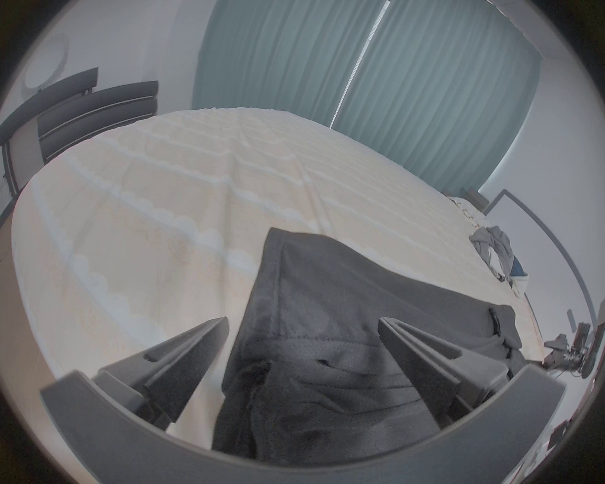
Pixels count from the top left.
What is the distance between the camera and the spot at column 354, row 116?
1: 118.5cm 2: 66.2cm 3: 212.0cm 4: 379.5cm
1: 118.5cm
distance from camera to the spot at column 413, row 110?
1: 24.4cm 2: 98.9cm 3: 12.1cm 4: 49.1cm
2: 98.9cm
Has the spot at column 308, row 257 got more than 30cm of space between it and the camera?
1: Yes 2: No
2: No
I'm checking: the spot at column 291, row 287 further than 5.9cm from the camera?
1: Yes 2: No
1: Yes
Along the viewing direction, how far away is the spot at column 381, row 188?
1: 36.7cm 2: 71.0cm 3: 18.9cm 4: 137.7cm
1: 36.7cm
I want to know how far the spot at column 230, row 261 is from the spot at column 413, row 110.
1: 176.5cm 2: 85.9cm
1: 176.5cm
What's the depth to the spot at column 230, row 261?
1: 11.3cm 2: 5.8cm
1: 11.3cm
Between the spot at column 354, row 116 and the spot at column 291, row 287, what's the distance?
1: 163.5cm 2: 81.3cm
1: 163.5cm
